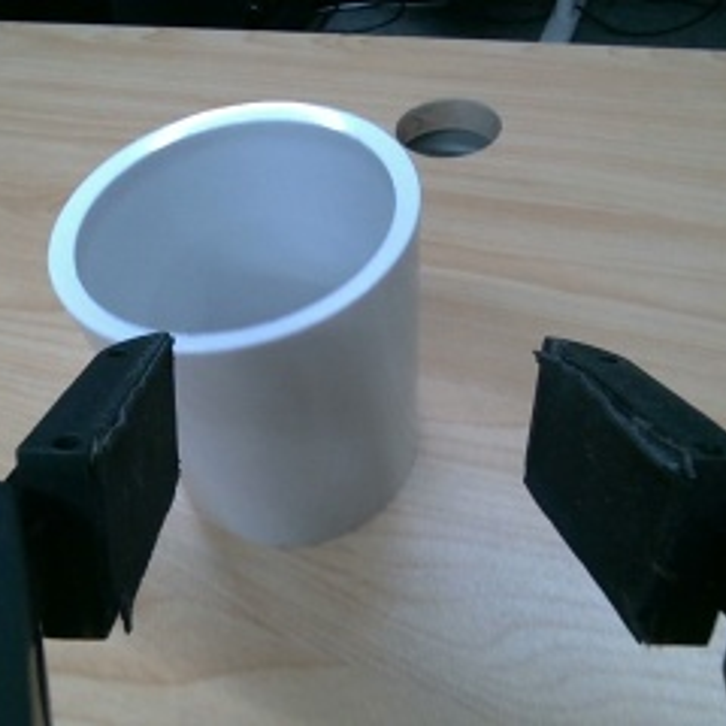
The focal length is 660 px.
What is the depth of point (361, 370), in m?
0.15
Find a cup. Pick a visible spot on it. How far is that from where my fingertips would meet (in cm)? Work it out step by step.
Where the fingertips would meet: pixel (353, 401), depth ≈ 11.2 cm
Cup: pixel (267, 349), depth ≈ 13.0 cm
Forward = object depth - fingertip depth = 13.0 - 11.2 = 1.8 cm
Right of the fingertips ≈ -1.5 cm
Down from the fingertips ≈ -0.9 cm
Straight-line distance = sqrt(forward^2 + right^2 + down^2) = sqrt(1.8^2 + (-1.5)^2 + (-0.9)^2) = 2.5 cm
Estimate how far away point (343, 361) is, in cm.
14.2
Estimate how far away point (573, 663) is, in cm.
16.6
